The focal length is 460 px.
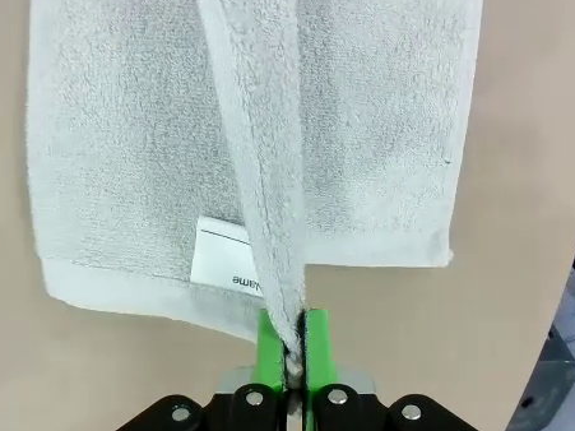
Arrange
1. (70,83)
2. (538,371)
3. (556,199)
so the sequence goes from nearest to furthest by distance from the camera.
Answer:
(70,83) < (556,199) < (538,371)

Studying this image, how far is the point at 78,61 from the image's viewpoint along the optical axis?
0.592ft

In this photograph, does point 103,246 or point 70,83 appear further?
point 103,246

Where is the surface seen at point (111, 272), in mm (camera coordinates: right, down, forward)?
(-87, 28, 217)

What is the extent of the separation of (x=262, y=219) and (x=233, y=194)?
74 mm

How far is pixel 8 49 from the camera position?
17.4 centimetres

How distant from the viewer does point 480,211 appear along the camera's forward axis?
227mm

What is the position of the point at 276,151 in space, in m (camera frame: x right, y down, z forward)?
(-0.003, -0.020, 0.142)

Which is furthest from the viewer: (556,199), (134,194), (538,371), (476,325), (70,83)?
(538,371)

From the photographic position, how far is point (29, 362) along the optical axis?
23.3 cm

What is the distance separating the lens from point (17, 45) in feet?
0.572

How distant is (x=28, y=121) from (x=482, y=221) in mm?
230

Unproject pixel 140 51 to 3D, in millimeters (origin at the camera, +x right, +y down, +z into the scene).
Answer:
(-62, -70, 182)

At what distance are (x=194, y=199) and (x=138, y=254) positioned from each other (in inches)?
1.57

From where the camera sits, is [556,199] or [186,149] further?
[556,199]

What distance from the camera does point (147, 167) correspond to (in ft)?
0.660

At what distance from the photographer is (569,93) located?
210 millimetres

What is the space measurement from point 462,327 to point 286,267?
162 mm

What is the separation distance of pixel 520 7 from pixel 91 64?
203 millimetres

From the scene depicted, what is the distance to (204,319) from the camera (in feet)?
0.738

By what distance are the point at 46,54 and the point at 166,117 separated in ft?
0.208

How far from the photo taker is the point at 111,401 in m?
0.247

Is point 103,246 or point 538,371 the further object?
point 538,371
